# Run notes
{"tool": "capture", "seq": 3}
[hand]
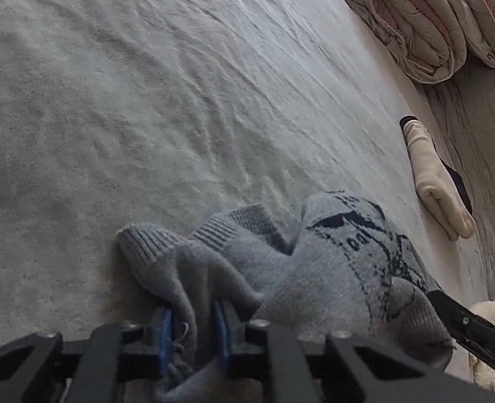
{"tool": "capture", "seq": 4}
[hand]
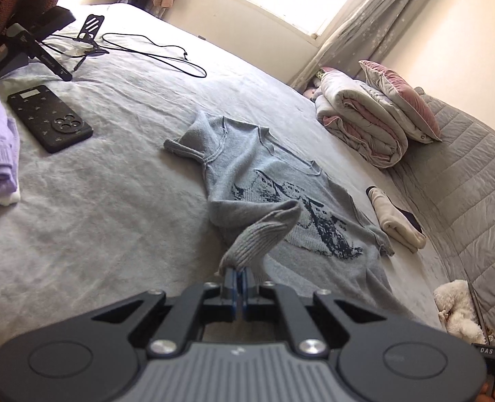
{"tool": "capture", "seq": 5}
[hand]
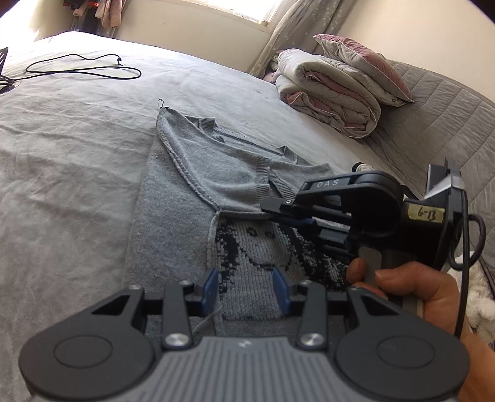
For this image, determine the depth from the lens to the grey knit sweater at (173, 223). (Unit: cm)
Around 18.7 cm.
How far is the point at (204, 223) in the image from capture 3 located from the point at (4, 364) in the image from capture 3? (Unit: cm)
It comes to 13.5 cm.
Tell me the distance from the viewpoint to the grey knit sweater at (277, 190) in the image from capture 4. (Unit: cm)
Estimated at 43.9 cm.
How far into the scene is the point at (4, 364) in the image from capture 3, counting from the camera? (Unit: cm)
The depth is 6.7 cm.
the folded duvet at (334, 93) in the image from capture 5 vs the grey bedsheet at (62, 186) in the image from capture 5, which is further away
The folded duvet is more distant.
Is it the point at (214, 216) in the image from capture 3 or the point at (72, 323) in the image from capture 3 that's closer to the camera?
The point at (72, 323) in the image from capture 3 is nearer the lens.
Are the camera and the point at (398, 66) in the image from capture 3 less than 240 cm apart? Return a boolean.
True
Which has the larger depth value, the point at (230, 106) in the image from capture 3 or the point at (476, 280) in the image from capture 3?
The point at (476, 280) in the image from capture 3 is the farther one.
